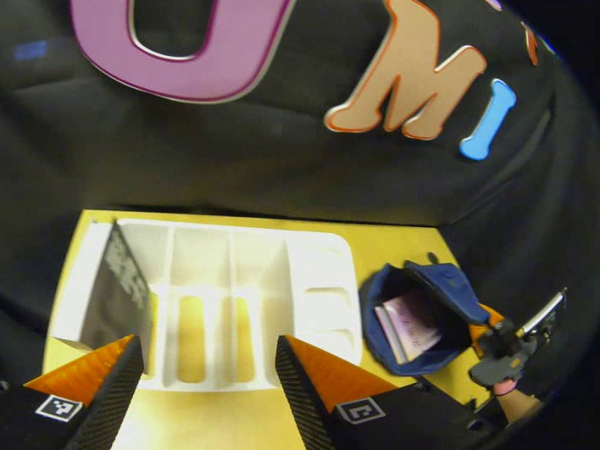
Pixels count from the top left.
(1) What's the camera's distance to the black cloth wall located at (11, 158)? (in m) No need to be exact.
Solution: It's roughly 0.23 m from the lens.
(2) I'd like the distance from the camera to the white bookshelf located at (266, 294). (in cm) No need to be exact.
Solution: 45 cm, roughly.
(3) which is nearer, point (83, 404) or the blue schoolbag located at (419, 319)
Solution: That's point (83, 404).
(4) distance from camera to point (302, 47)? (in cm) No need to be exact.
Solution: Approximately 29 cm.
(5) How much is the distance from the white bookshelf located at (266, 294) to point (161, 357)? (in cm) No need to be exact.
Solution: Straight line: 22 cm.
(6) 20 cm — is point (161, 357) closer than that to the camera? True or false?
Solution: false
